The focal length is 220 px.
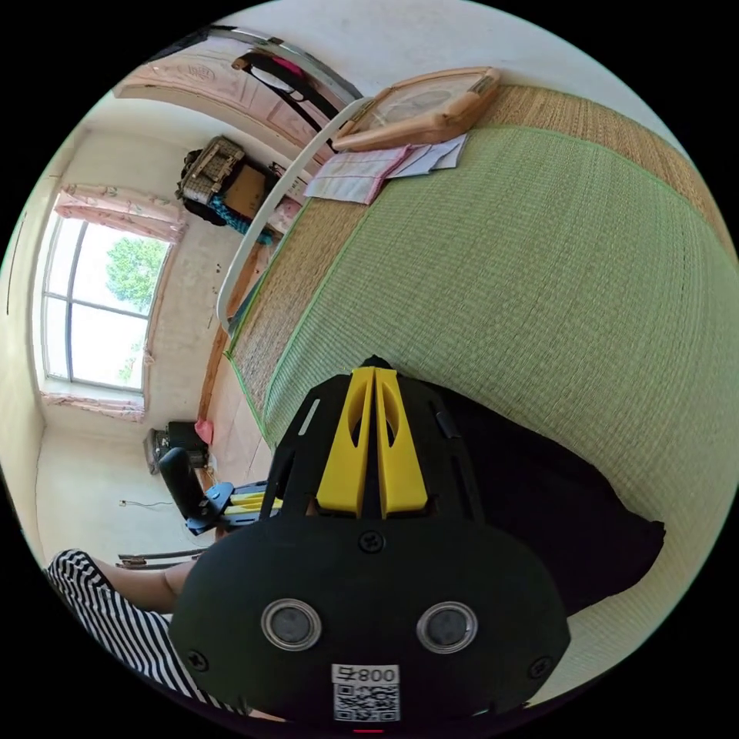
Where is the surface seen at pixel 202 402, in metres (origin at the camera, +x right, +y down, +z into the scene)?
(-3.169, 0.497, 3.285)

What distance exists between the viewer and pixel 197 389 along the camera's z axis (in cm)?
316.8

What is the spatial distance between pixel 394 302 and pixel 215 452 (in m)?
4.07

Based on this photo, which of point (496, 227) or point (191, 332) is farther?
point (191, 332)

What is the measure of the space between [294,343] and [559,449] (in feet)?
1.63

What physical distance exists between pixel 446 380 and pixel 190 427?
4745 mm

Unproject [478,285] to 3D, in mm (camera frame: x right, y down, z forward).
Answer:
(140, -118, 251)

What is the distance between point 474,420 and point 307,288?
1.471ft

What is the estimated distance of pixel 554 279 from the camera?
19.1 cm

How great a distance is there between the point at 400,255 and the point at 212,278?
3393 mm

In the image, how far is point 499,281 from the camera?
0.769ft

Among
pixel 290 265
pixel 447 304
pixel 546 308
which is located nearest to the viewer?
pixel 546 308

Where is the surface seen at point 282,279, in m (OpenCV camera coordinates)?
(-0.263, -0.280, 0.560)

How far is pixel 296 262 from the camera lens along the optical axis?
20.84 inches

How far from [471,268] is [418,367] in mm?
158

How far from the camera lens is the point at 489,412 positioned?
0.22 meters

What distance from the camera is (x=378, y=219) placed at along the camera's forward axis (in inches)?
14.71

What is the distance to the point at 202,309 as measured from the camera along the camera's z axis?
258.5cm

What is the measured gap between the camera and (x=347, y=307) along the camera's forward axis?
38.3cm

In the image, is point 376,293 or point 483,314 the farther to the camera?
point 376,293

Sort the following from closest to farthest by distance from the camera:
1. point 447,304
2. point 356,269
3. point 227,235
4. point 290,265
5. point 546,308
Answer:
point 546,308
point 447,304
point 356,269
point 290,265
point 227,235

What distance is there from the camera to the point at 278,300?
0.55 m

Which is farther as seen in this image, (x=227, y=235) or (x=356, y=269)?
(x=227, y=235)
